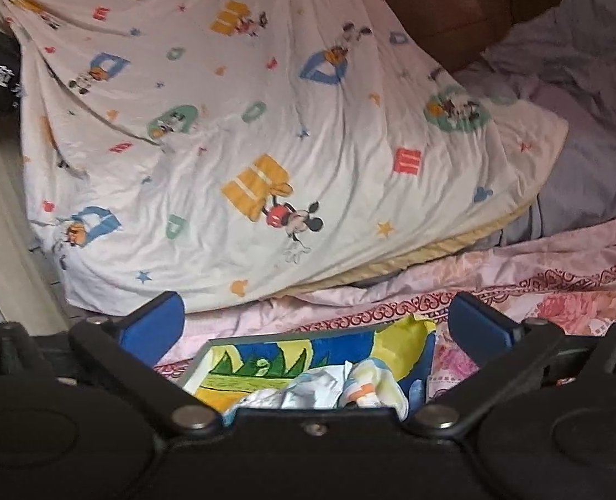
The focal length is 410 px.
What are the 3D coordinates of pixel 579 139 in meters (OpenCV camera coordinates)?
(0.525, -0.206, 0.646)

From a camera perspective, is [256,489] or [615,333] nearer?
[256,489]

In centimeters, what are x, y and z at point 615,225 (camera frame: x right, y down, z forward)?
(48.2, -2.9, 51.1)

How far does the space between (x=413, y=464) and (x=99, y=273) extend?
0.804 m

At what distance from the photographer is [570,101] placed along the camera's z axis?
743 mm

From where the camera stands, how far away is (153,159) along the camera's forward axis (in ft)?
2.927

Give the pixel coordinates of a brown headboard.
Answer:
(476, 4)

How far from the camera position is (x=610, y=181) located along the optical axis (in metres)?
0.567

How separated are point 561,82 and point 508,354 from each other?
40.46 inches

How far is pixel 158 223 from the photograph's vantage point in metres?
0.766

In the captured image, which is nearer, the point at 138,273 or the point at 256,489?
the point at 256,489

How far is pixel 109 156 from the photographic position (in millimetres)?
906

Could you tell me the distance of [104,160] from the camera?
899 mm

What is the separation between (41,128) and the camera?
34.91 inches

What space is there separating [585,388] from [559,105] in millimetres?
925

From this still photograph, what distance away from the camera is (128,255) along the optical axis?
0.738m

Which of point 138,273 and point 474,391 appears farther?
point 138,273

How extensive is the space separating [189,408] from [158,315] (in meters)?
0.057
